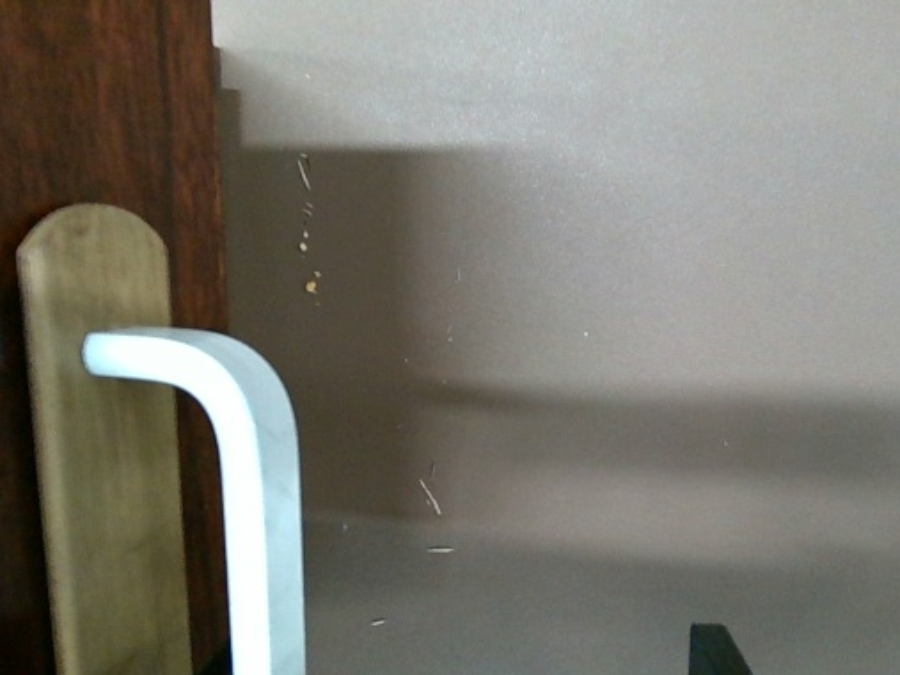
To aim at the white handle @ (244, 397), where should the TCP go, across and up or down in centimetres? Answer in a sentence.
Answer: Getting the TCP in line with the white handle @ (244, 397) takes 3.8 cm left and 6.3 cm up.
